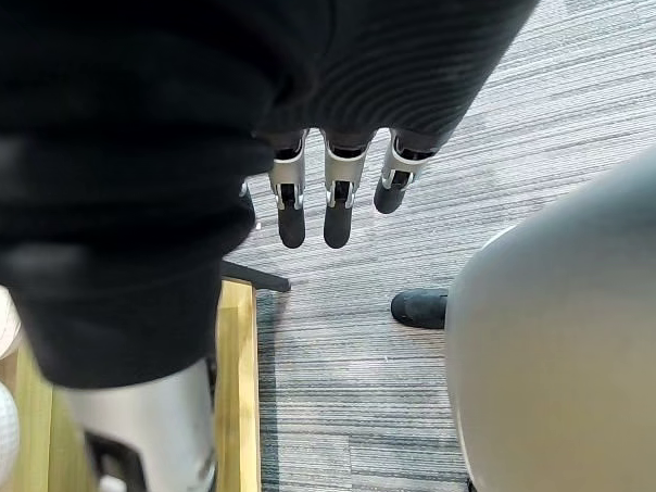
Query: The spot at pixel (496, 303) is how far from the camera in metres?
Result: 0.14 m
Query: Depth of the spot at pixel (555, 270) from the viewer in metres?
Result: 0.12 m
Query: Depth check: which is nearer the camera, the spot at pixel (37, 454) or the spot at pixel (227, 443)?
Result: The spot at pixel (37, 454)
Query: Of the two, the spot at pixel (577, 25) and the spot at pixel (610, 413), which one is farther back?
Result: The spot at pixel (577, 25)
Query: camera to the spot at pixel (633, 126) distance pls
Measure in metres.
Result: 0.49 m
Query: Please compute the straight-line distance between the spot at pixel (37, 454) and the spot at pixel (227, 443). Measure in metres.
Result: 0.33 m
